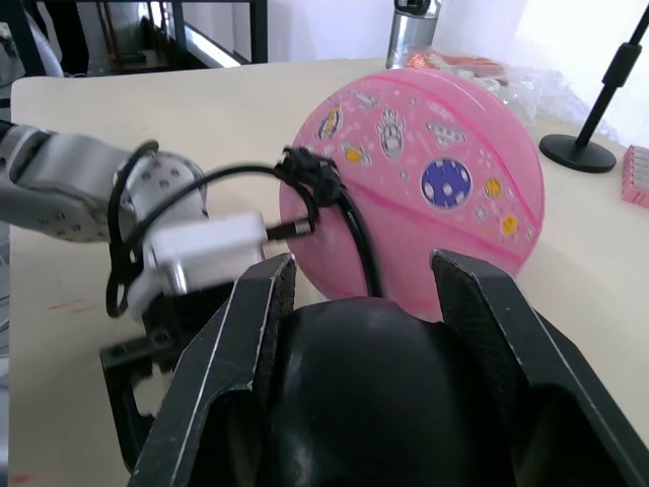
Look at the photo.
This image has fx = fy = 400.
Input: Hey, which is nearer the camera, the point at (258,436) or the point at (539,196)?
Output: The point at (258,436).
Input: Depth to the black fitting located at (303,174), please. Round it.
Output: ~8 inches.
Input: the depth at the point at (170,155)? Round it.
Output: ~10 inches.
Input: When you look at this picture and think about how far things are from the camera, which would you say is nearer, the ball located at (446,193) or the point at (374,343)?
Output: The point at (374,343).
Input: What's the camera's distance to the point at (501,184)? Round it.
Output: ~8 inches.
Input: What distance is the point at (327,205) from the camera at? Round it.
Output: ~8 inches.
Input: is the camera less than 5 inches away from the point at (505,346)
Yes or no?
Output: Yes.
